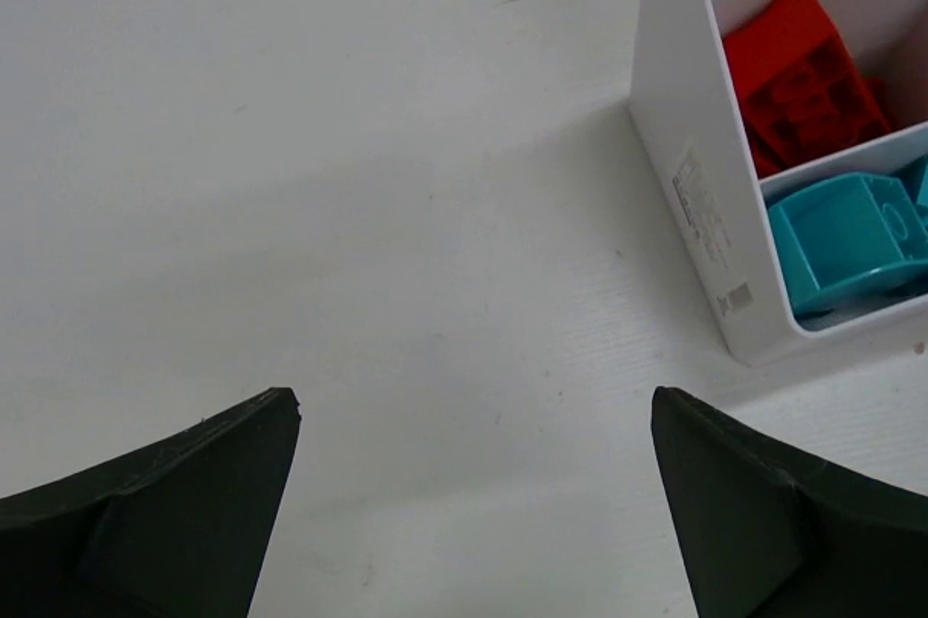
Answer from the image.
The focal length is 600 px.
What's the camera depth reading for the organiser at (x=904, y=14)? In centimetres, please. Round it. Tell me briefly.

20 cm or so.

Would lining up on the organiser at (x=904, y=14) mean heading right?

Yep

